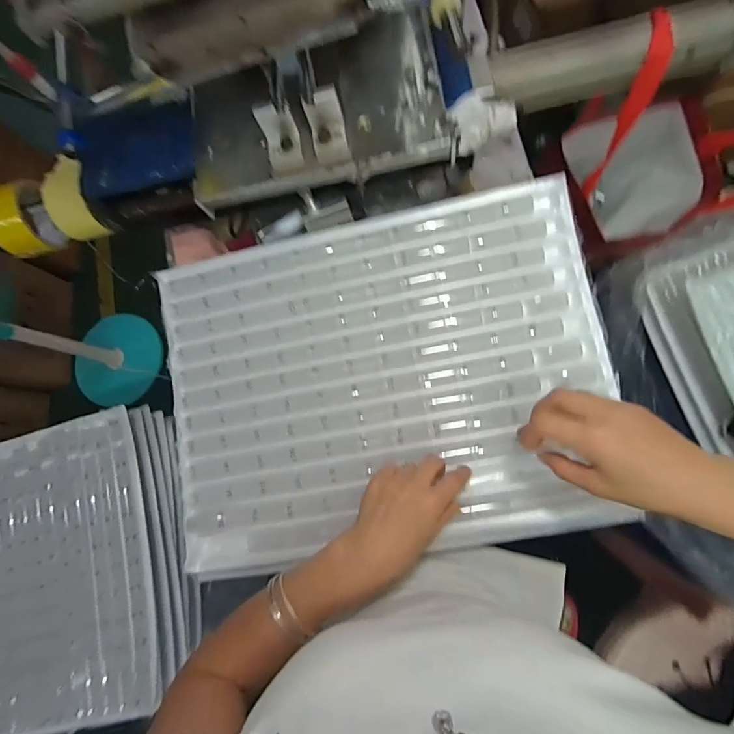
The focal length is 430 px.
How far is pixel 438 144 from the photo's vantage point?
395 millimetres

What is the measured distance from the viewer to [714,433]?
60.8 centimetres

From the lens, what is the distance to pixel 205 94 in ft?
1.452

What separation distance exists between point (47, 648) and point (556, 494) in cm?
79.8

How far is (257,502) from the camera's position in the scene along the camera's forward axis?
1.464ft

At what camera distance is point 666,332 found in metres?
0.648

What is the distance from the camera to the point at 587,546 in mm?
786

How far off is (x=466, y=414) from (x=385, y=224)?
225 mm

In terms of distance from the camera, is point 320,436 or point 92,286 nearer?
point 320,436

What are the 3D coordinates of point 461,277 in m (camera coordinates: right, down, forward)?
(0.100, -0.095, 0.452)

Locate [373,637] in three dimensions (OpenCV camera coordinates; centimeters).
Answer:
(0.4, 16.3, 25.7)

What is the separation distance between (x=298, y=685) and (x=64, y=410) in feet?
4.487

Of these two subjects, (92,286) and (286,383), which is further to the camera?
(92,286)

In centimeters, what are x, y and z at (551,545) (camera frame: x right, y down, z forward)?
(34.8, 33.7, 80.7)

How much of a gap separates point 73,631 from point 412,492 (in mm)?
657

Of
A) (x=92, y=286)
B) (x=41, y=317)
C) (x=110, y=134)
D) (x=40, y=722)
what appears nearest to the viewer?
(x=110, y=134)

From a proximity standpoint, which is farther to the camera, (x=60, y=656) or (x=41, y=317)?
(x=41, y=317)

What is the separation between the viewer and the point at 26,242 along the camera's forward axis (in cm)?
55.1

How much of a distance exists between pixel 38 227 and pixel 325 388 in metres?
0.498

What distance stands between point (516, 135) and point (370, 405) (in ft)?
1.492

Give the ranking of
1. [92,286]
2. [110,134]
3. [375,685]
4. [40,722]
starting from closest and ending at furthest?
[375,685], [110,134], [40,722], [92,286]

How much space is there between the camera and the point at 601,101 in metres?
0.553

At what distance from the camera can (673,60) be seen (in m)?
0.431
